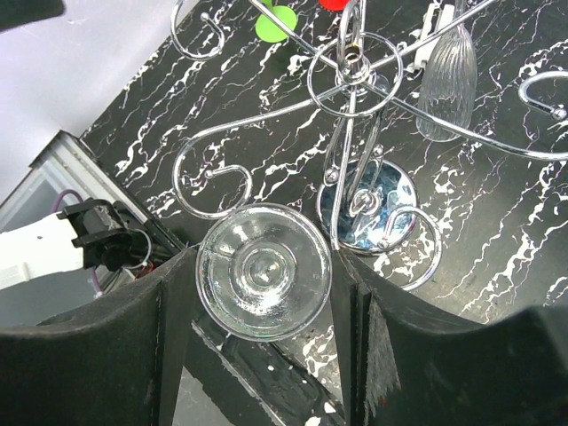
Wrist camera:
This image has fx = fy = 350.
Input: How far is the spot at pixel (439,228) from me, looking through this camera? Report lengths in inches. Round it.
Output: 19 in
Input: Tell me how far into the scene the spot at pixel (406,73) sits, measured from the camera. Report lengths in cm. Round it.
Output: 54 cm
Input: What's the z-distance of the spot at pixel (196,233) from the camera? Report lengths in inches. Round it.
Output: 22 in
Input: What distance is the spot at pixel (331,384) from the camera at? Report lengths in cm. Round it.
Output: 47 cm
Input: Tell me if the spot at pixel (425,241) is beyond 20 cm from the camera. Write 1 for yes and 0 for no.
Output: 1
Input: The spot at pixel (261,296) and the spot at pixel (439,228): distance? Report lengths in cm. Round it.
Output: 41 cm
